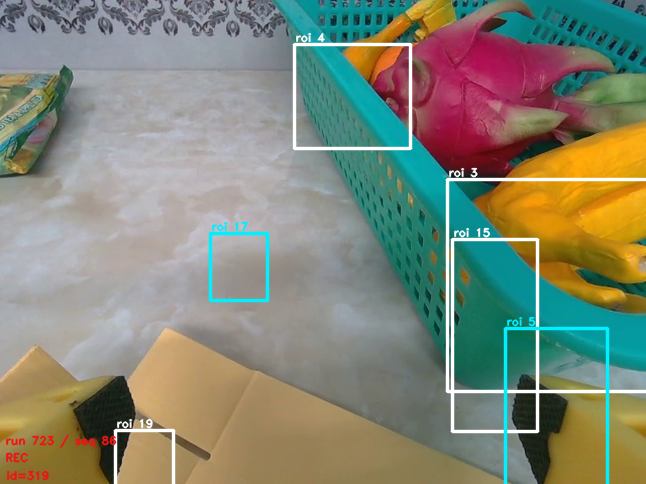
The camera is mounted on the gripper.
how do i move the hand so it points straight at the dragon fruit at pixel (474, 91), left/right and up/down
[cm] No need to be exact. right 9 cm, up 5 cm
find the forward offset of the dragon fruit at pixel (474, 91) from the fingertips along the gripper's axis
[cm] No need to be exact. around 18 cm
